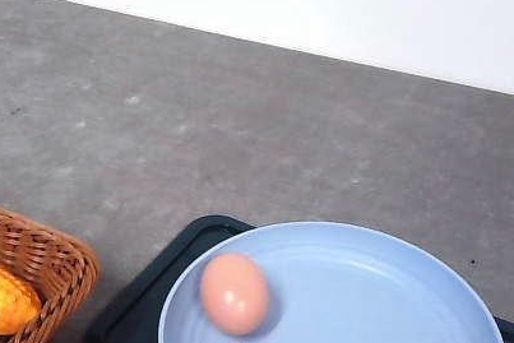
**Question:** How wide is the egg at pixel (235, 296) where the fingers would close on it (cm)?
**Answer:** 4.2

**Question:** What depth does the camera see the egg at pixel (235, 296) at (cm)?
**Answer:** 34.8

